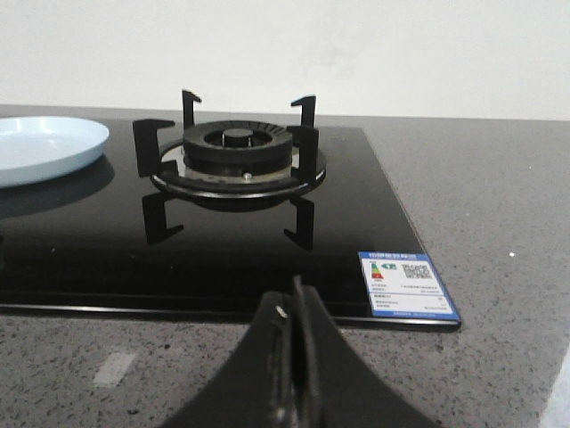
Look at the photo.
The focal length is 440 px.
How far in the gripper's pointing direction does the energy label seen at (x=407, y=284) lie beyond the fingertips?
Roughly 13cm.
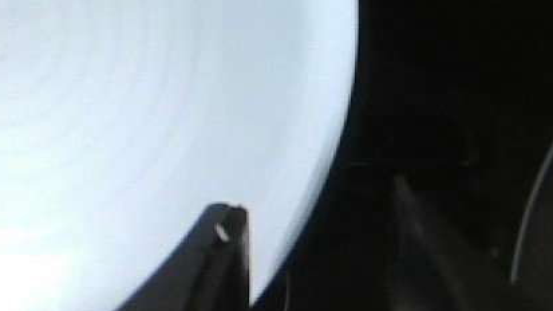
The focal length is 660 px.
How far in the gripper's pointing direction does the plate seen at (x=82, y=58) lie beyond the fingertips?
Roughly 6cm.
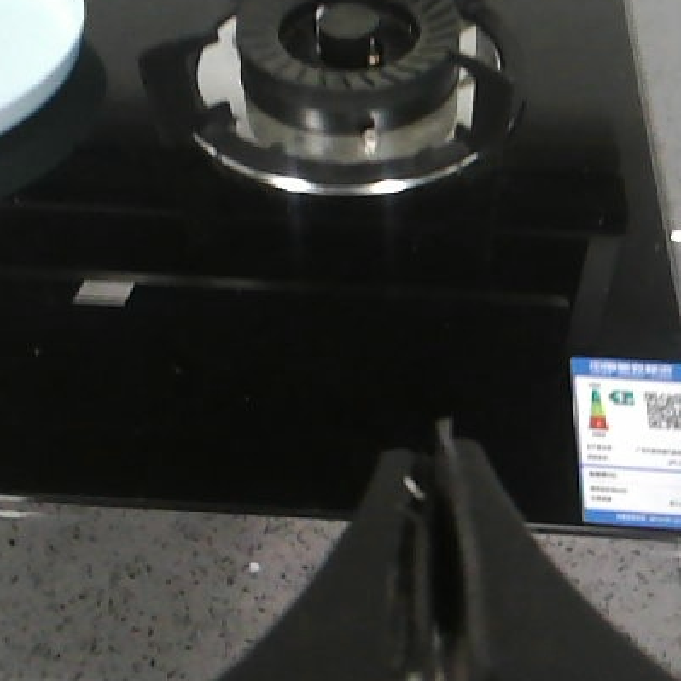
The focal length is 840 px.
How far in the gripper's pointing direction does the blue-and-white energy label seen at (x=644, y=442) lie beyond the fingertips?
Roughly 16cm.
